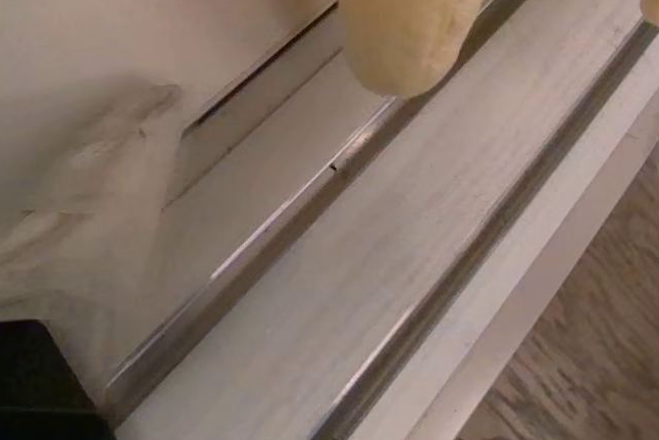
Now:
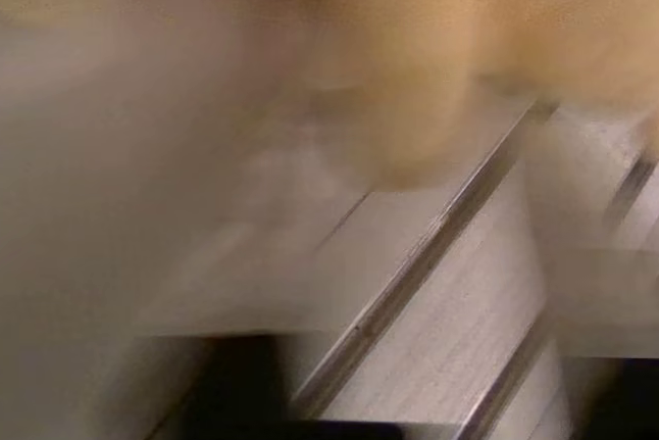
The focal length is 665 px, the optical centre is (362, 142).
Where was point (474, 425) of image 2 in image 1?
[449, 271]
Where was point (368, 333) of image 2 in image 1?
[344, 166]
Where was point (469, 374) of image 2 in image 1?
[446, 221]
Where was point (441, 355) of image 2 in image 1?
[417, 199]
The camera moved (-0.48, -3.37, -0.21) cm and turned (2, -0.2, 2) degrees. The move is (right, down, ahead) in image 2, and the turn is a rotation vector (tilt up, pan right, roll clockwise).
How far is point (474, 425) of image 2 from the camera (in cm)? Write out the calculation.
In image 1: (449, 271)
Lens distortion: small
Corrected for the turn = (449, 271) rotated by (-2, 0.2, -2) degrees = (457, 292)
Shift in y = 292 - 425 = -133 px
Pixels from centre = 292 - 142 = 150 px
Depth = (focal length · move down - pixels from centre · move ahead) / shift = (665 · (-3.37) - 150 · (-0.21)) / (-133) = (-2241.05 - (-31.5)) / (-133) = -2209.55 / (-133) = 16.6 cm
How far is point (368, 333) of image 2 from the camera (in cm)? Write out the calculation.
In image 1: (344, 166)
Lens distortion: small
Corrected for the turn = (344, 166) rotated by (-2, 0.2, -2) degrees = (348, 190)
Shift in y = 190 - 333 = -143 px
Pixels from centre = 190 - 142 = 48 px
Depth = (focal length · move down - pixels from centre · move ahead) / shift = (665 · (-3.37) - 48 · (-0.21)) / (-143) = (-2241.05 - (-10.08)) / (-143) = -2230.97 / (-143) = 15.6 cm
